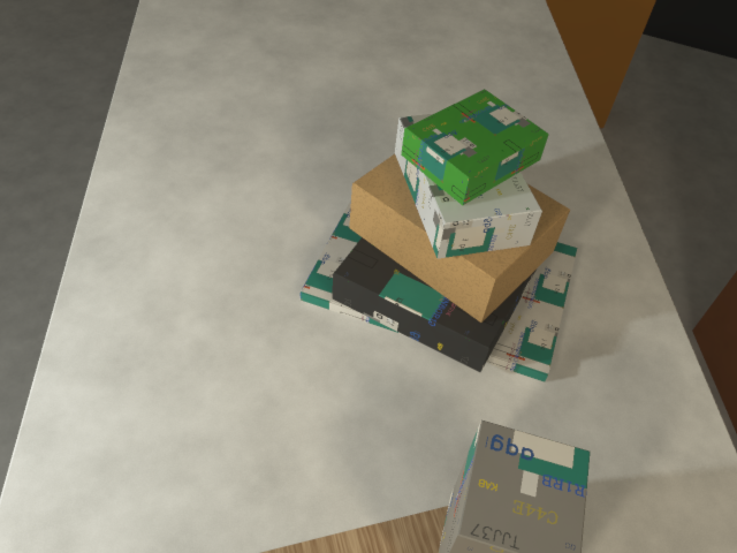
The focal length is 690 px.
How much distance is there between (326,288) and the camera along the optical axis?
615mm

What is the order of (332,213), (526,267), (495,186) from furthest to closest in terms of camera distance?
(332,213)
(526,267)
(495,186)

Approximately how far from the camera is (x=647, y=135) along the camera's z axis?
7.372 feet

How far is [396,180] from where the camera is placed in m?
0.575

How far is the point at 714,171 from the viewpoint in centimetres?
215.5

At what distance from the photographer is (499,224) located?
50.8 cm

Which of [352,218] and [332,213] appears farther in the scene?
[332,213]

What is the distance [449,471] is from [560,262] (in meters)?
0.237

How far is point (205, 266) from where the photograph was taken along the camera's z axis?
637mm

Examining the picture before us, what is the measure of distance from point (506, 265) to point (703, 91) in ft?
7.437

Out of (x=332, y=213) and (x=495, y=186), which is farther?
(x=332, y=213)

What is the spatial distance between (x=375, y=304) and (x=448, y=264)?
7.5cm

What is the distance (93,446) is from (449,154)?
13.47 inches

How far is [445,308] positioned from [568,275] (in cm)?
14.8

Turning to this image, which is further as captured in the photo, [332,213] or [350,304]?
[332,213]

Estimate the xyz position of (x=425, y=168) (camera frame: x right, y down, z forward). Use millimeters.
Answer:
(43, -81, 518)

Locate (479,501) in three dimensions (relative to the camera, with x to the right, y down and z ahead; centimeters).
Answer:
(6.2, 12.6, 38.9)

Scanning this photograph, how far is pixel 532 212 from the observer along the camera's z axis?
50.7cm

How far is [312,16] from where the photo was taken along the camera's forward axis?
917 mm

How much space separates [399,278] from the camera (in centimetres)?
58.0

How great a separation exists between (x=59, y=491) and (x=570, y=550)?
0.353m

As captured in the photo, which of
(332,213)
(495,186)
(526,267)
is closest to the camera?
(495,186)

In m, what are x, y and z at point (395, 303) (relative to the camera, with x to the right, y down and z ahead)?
(0.022, 0.022, 0.564)
